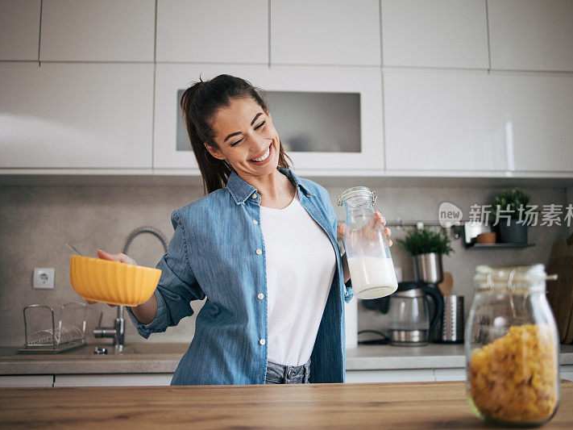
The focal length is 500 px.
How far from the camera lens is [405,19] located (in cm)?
221

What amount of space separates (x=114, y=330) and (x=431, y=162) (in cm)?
155

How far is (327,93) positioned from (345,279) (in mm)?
1114

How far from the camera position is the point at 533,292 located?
0.54 m

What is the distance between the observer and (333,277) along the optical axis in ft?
4.02

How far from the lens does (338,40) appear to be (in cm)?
218

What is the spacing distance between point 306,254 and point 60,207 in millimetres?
1699

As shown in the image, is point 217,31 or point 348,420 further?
point 217,31

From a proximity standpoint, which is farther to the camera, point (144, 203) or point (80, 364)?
point (144, 203)

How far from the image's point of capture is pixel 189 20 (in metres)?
2.16

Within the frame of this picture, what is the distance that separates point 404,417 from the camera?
2.04 feet

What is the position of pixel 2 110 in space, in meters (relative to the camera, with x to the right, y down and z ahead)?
(-1.18, -0.43, 2.10)

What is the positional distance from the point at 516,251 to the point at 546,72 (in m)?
0.86

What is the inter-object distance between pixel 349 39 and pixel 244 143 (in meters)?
1.20

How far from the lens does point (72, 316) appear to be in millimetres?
2371

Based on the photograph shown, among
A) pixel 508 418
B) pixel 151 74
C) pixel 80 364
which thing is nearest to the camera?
pixel 508 418

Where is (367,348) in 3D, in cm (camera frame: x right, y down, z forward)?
(34, 56, 209)

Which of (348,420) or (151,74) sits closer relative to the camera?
(348,420)

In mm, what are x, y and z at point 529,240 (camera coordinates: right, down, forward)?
(1225, 130, 2491)

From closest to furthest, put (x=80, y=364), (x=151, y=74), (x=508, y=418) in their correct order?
1. (x=508, y=418)
2. (x=80, y=364)
3. (x=151, y=74)

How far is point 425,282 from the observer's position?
229 centimetres

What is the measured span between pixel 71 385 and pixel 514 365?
5.40 ft

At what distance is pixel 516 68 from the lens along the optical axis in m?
2.22
